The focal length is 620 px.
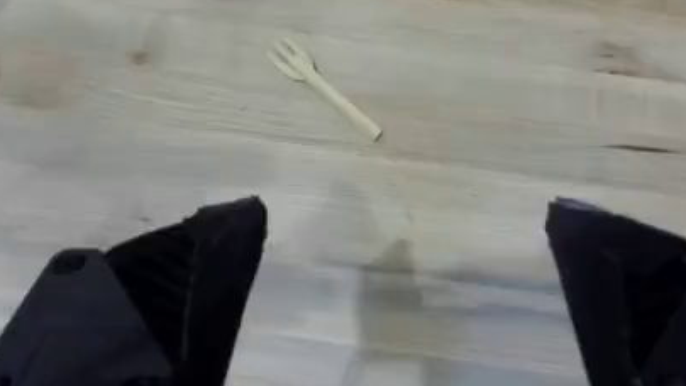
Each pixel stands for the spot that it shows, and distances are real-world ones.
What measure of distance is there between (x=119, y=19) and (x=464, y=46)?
28.1 cm

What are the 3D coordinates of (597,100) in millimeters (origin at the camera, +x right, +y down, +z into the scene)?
(203, -74, 476)

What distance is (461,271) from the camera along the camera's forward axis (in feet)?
1.54

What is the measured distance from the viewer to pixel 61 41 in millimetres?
520

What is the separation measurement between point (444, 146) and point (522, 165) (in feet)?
0.21

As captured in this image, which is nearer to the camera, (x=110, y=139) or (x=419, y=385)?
(x=419, y=385)

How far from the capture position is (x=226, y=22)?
0.51 m

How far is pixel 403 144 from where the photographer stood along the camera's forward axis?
0.48 m

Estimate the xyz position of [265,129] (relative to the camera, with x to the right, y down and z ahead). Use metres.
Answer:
(-0.061, -0.050, 0.496)

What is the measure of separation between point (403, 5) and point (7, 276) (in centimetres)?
37.2

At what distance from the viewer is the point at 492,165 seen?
1.566 ft

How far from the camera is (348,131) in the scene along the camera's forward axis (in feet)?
1.61

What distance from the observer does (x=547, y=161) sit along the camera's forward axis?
47.4 cm

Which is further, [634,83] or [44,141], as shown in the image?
[44,141]

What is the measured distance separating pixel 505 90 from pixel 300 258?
0.21 meters

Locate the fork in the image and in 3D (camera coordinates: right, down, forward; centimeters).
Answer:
(326,88), at (-1.3, -8.3, 49.2)

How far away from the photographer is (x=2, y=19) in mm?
527

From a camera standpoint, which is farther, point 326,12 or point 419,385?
point 326,12
